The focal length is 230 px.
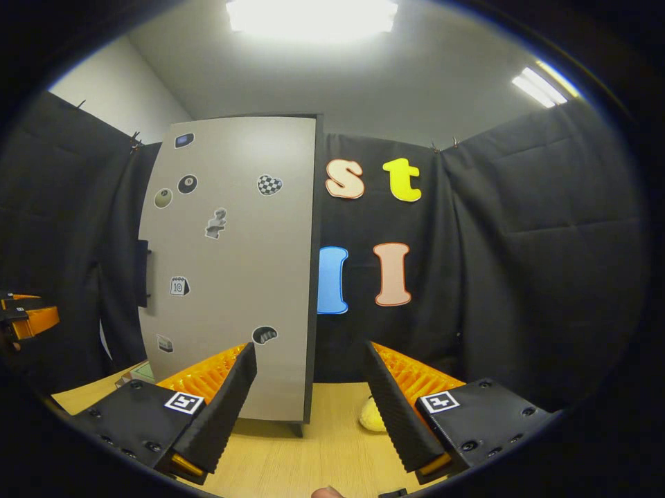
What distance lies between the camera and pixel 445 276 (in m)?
0.895

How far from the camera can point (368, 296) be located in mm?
871

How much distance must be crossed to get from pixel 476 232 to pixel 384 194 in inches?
18.69

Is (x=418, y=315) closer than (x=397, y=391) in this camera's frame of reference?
No

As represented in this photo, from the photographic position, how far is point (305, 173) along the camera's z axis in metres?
0.407

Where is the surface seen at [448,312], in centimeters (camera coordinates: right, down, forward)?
(51.6, 31.0, 84.0)

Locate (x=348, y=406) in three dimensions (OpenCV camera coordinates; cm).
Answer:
(7.0, 58.8, 55.8)

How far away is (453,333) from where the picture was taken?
0.801 meters

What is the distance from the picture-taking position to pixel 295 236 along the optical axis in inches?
15.21

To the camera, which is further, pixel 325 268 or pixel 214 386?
pixel 325 268

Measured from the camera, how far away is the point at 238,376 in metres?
0.101

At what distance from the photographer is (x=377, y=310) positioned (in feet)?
2.842

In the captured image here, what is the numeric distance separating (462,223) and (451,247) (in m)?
0.138

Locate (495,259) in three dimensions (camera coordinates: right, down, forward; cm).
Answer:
(65.8, 4.2, 71.2)

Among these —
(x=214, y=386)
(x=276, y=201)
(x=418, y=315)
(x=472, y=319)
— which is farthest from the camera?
(x=418, y=315)

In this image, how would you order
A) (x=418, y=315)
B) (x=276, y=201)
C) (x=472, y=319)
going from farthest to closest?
(x=418, y=315)
(x=472, y=319)
(x=276, y=201)

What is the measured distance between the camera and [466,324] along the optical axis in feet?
2.434

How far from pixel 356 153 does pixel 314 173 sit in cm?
79.1

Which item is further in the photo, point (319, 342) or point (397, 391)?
point (319, 342)

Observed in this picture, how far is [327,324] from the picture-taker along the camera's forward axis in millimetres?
816

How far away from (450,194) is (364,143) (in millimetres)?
558

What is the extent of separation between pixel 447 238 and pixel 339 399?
2.907 ft

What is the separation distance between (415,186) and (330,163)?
450 mm
